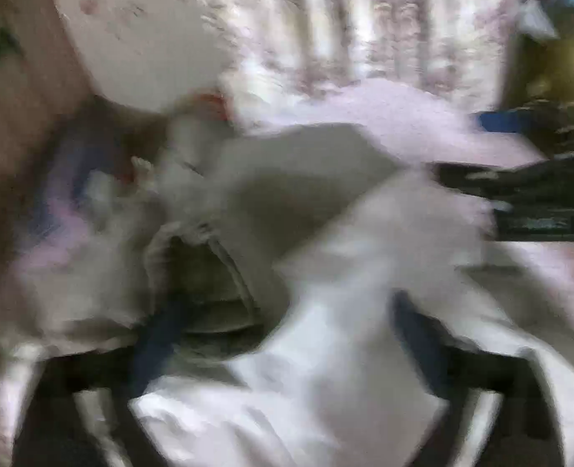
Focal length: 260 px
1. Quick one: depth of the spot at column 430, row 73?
17.3 inches
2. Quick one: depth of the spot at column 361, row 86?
17.0 inches
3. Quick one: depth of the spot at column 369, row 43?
14.9 inches
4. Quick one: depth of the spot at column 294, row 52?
12.9 inches
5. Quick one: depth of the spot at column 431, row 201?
8.8 inches
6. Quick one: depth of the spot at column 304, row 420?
6.1 inches
